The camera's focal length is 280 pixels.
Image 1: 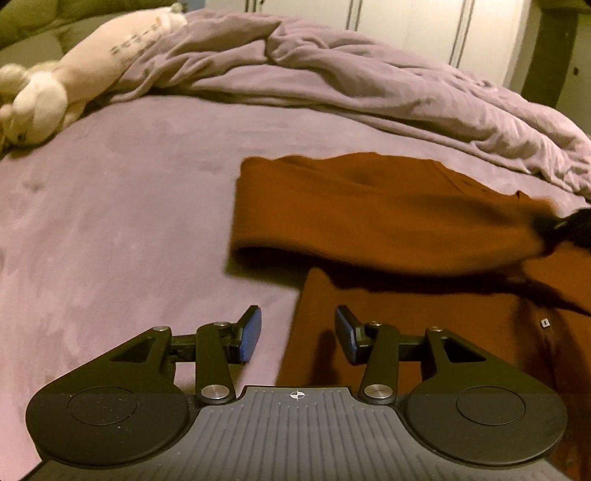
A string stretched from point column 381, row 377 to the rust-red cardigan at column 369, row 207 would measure 16 cm.
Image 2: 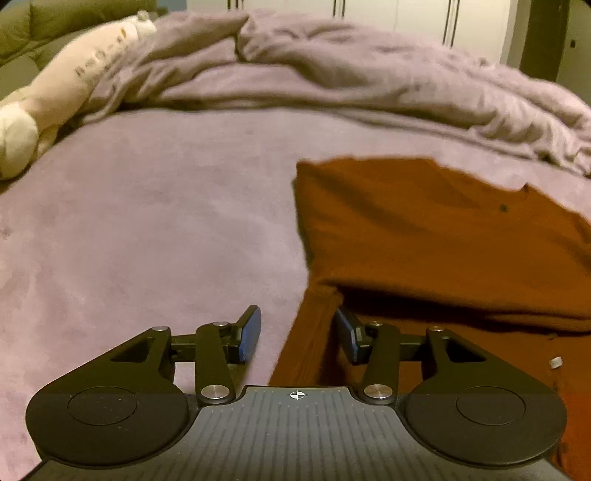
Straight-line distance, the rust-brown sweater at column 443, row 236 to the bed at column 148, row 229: 26 cm.
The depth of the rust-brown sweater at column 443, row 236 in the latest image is 20 cm.
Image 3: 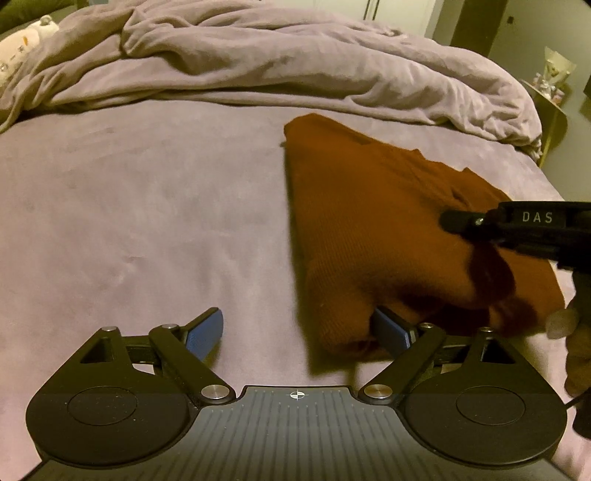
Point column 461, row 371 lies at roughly 6 cm from the camera.
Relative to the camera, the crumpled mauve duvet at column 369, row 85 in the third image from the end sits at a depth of 46 cm.
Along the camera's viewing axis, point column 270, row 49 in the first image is 52 cm out.
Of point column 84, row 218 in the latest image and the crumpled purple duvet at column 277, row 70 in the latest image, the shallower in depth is point column 84, row 218 in the latest image.
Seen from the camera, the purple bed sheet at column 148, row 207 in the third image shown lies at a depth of 24 cm.
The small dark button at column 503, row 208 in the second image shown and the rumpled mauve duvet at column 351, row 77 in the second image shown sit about 32 cm from each other.
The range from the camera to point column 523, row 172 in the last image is 43 cm.
